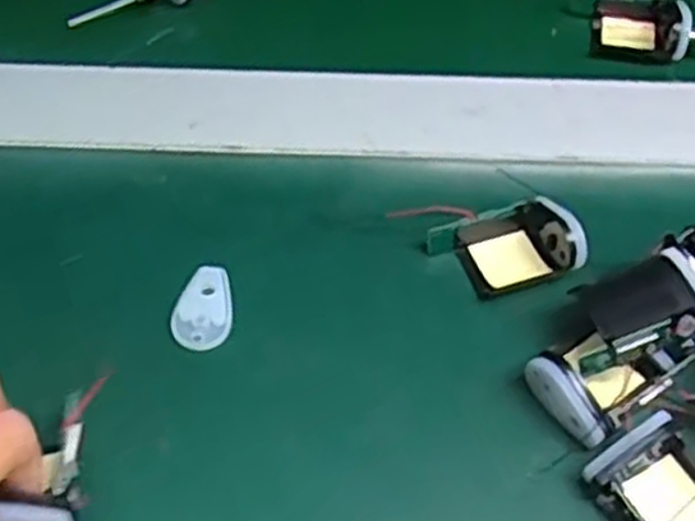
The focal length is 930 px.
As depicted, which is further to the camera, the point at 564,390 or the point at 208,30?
the point at 208,30

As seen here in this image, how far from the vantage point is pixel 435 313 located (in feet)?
1.193

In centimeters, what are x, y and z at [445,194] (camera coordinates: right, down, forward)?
(4.0, -2.7, 38.6)

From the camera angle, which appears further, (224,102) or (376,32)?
(376,32)

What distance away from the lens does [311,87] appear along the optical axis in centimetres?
42.2

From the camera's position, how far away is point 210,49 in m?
0.486

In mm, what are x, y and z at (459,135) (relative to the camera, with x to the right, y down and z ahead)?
(49, -55, 412)

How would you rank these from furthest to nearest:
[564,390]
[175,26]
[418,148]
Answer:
[175,26]
[418,148]
[564,390]

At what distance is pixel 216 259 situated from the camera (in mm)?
365

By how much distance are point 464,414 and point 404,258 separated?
69mm

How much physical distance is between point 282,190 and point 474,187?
0.262 ft

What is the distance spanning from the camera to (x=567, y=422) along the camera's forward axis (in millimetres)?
330

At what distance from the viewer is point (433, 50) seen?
0.480 metres

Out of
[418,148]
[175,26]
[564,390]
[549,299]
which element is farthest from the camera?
[175,26]

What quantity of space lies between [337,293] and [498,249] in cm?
6.8

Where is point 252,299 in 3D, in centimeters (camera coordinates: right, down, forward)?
(-3.7, 1.5, 36.0)

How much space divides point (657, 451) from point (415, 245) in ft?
0.392

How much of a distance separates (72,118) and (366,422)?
0.190m

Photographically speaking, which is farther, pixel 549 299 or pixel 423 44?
pixel 423 44

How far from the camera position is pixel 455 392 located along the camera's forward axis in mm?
348

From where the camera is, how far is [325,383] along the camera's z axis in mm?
347

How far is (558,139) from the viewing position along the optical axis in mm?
416

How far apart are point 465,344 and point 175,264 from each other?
0.117 meters
